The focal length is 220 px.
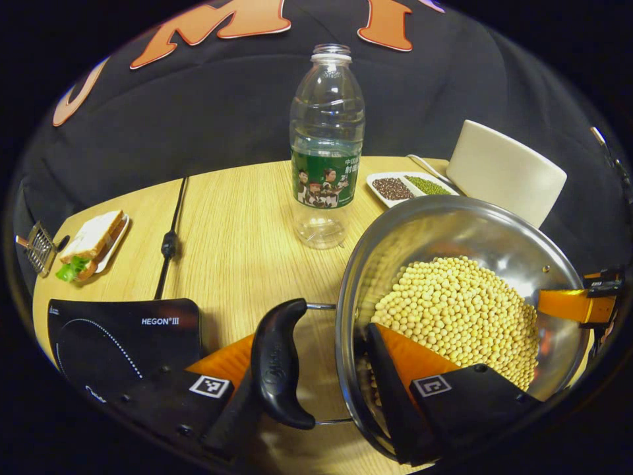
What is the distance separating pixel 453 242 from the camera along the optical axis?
0.598 feet

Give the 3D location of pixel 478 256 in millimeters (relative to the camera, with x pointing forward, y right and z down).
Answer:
(179, 179, 23)

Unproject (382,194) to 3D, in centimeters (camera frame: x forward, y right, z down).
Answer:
(27.1, 9.1, -6.8)

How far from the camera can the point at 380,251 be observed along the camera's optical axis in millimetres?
145

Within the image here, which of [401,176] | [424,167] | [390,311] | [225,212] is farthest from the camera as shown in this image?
[424,167]

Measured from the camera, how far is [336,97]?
4.54 inches

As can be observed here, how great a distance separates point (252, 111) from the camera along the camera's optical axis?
1.022ft

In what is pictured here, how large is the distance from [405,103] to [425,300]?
0.419 m

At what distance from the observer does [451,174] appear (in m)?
0.345

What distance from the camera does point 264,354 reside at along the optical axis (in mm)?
80

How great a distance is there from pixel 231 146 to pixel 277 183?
16.2 centimetres

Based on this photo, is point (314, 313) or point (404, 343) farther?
point (314, 313)

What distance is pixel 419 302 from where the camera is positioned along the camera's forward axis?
0.508 feet

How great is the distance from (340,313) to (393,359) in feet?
0.139

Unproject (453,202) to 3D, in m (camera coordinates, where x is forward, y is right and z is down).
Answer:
(0.158, 0.124, -0.036)

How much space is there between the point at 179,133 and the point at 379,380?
500 mm

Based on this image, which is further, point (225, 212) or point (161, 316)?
point (225, 212)

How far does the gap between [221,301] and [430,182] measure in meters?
0.360

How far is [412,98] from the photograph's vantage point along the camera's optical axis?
0.997ft

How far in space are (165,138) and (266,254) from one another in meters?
0.376

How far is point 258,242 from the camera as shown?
0.722 ft

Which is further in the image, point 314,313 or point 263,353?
point 314,313

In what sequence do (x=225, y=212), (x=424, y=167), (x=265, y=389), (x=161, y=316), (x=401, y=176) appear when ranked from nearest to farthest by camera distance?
(x=265, y=389)
(x=161, y=316)
(x=225, y=212)
(x=401, y=176)
(x=424, y=167)
